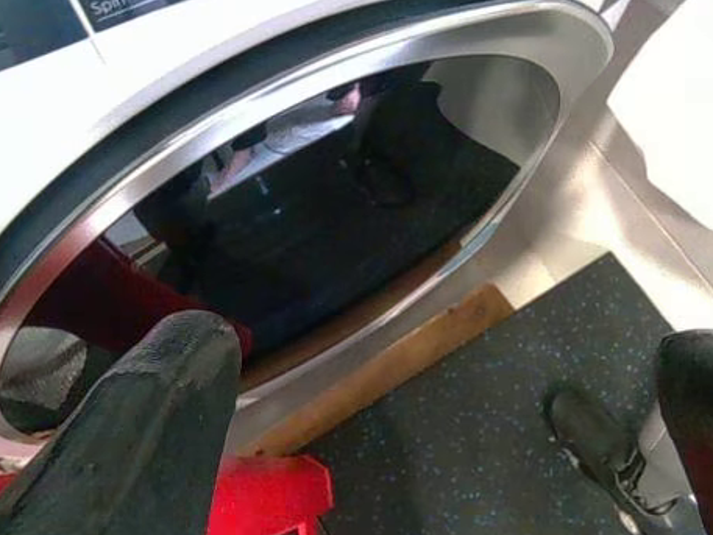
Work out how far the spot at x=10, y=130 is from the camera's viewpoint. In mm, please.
202

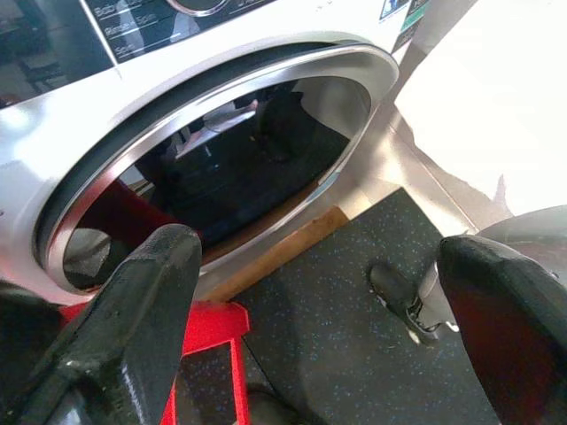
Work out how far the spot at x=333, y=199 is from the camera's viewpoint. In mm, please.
895

